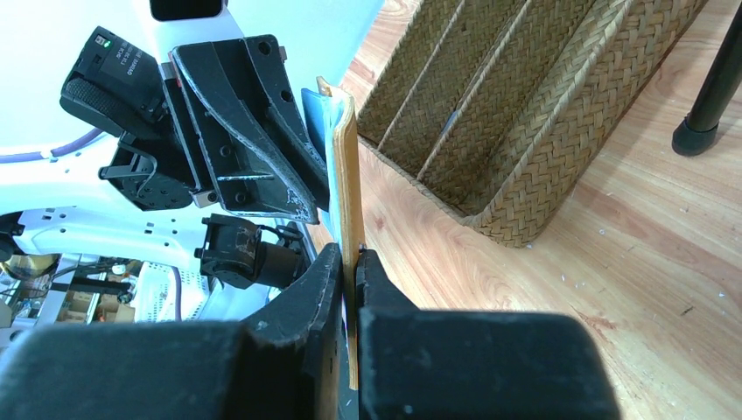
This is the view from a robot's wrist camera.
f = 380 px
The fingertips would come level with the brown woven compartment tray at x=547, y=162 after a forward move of 0.10 metres.
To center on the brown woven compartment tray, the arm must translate right.
